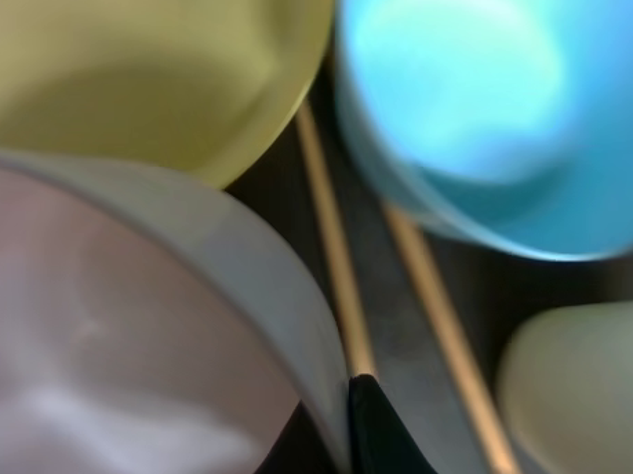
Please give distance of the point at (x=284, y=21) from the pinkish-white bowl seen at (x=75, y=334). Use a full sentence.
The straight-line distance between the point at (x=284, y=21) and the pinkish-white bowl seen at (x=75, y=334) is 115 millimeters.

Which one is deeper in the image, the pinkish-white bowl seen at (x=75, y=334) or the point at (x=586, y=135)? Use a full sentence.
Given the point at (x=586, y=135) and the pinkish-white bowl seen at (x=75, y=334), the farther one from the lens is the point at (x=586, y=135).

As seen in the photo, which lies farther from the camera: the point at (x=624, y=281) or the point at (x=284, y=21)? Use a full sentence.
Between the point at (x=624, y=281) and the point at (x=284, y=21), the greater distance from the camera belongs to the point at (x=624, y=281).

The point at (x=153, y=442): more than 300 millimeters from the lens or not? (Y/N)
N

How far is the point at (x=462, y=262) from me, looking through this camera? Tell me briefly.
The depth at the point at (x=462, y=262) is 162 millimeters.

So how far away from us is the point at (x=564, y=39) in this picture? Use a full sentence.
The camera is separated from the point at (x=564, y=39) by 157 millimeters.

